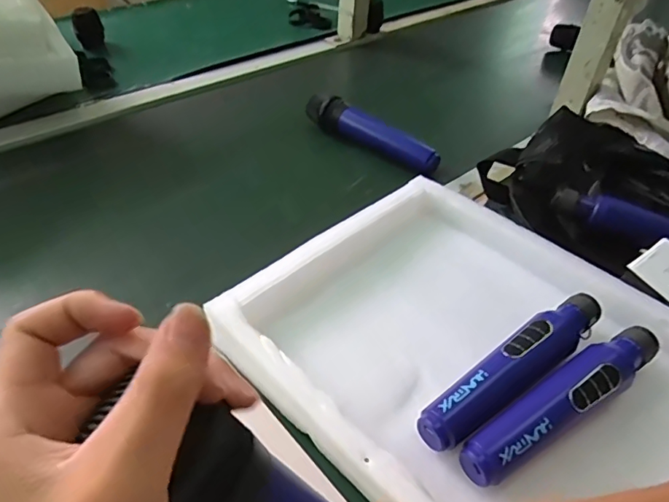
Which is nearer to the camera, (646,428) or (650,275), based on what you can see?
(646,428)

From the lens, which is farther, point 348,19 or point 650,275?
point 348,19

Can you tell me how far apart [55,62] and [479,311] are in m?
0.598

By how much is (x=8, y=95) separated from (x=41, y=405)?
60.7 centimetres

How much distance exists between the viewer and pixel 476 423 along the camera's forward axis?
34.3cm

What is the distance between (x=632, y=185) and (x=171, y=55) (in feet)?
2.566

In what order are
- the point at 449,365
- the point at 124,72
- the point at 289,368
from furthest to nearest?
the point at 124,72, the point at 449,365, the point at 289,368

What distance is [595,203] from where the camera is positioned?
1.705ft

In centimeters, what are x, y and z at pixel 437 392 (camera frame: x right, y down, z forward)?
(8.0, 10.9, 39.3)

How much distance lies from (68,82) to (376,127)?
40.6 centimetres

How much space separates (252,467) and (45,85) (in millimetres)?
642

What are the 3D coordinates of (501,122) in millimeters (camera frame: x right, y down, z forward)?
(333, -256, 1011)

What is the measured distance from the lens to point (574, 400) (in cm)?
35.7

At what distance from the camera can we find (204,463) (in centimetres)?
17.3

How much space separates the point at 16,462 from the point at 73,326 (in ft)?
0.161

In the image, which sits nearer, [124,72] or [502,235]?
[502,235]

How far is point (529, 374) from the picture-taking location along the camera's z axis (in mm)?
371

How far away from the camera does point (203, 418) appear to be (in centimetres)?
17.6

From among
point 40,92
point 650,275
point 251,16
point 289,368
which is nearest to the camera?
point 289,368

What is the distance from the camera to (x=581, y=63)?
2.273 ft

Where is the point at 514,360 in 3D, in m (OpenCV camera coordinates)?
(0.133, 0.080, 0.375)

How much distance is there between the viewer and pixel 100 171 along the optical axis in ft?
2.189

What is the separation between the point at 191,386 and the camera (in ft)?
0.529
